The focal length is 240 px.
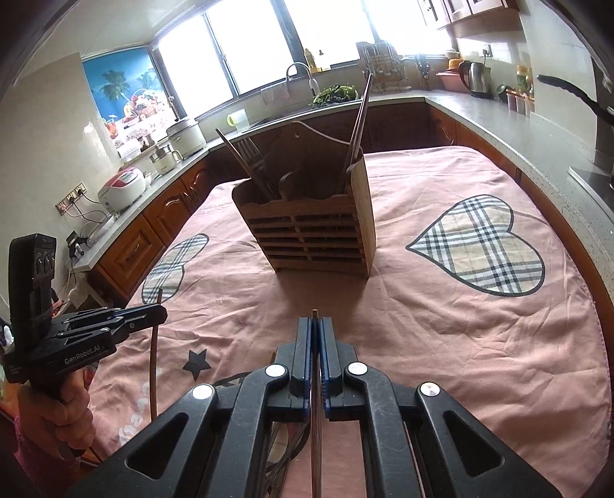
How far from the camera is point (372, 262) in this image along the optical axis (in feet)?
0.990

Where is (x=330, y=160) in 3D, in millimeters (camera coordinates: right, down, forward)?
(22, -116, 251)

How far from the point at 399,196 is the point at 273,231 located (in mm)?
238

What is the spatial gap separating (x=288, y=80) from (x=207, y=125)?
0.923 meters

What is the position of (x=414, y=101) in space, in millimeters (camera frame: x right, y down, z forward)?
(546, -862, 958)

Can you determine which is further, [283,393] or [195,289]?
[195,289]

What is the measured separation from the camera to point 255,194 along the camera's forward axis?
281 mm

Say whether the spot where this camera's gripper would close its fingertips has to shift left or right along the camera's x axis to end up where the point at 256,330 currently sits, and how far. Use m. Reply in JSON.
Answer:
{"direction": "left", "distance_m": 0.069}

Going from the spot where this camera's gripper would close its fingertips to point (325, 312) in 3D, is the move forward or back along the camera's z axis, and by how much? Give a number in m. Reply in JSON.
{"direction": "forward", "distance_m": 0.138}

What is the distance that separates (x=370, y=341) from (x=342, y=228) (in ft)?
0.397

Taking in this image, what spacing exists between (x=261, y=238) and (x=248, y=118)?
1.906 metres

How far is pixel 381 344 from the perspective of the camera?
217 millimetres

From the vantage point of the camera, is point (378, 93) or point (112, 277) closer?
point (112, 277)

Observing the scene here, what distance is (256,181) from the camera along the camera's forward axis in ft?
0.924

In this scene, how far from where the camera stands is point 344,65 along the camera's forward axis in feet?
4.356

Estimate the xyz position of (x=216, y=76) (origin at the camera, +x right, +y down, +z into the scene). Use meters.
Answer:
(-0.906, -1.765, 1.578)

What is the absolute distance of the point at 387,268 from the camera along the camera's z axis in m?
0.287

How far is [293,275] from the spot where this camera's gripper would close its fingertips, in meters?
0.199

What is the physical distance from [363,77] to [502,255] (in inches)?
67.48

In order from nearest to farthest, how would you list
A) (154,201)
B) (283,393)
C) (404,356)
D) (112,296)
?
1. (283,393)
2. (404,356)
3. (112,296)
4. (154,201)

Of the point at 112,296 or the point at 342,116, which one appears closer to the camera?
the point at 112,296

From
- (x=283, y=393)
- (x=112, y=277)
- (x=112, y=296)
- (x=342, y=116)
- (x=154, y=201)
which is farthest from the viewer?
(x=342, y=116)

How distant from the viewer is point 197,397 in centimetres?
6.0

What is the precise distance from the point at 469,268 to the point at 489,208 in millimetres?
134

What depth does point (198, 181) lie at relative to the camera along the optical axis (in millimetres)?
1351

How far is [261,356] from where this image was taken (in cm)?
24.6

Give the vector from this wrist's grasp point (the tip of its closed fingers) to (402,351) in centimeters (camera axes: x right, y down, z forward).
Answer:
(8.6, 4.8, 7.5)
